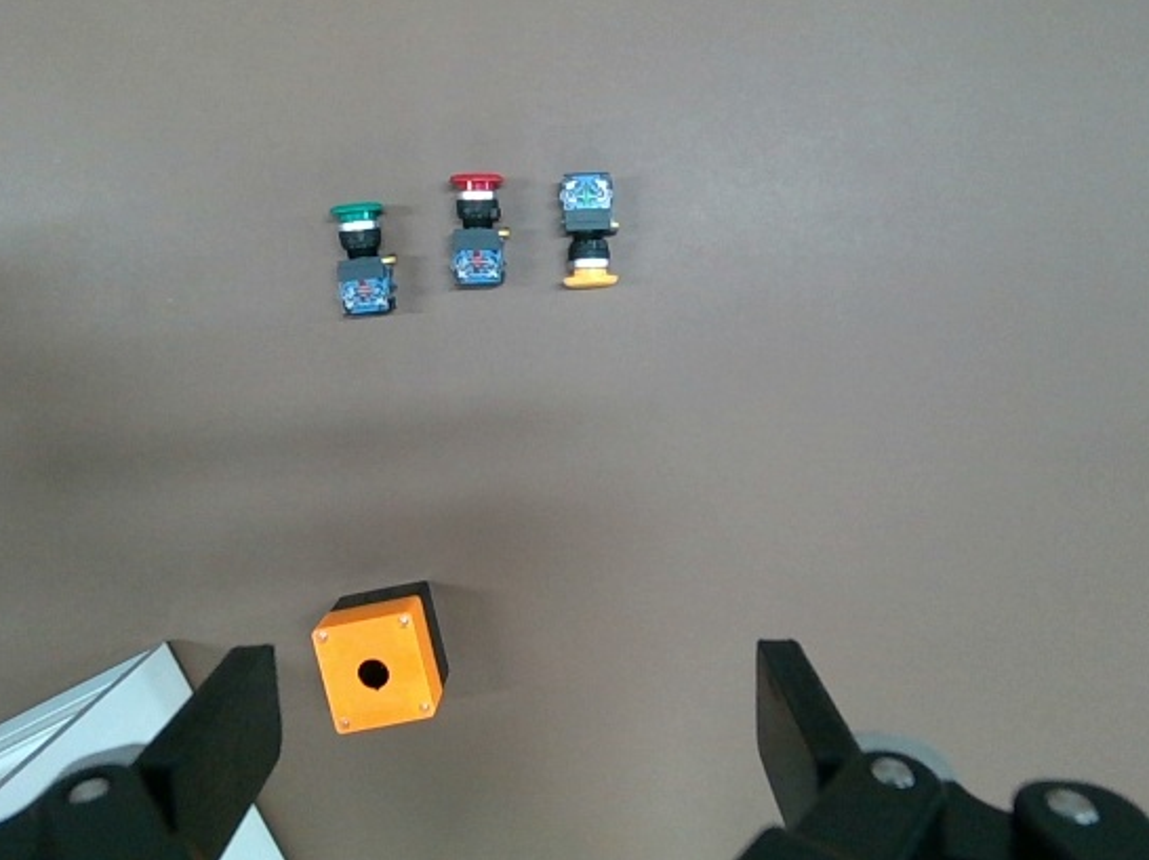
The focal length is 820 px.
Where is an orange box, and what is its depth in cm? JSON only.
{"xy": [377, 646], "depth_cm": 56.1}
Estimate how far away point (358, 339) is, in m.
0.60
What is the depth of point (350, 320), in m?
0.60
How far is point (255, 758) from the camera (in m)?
0.14
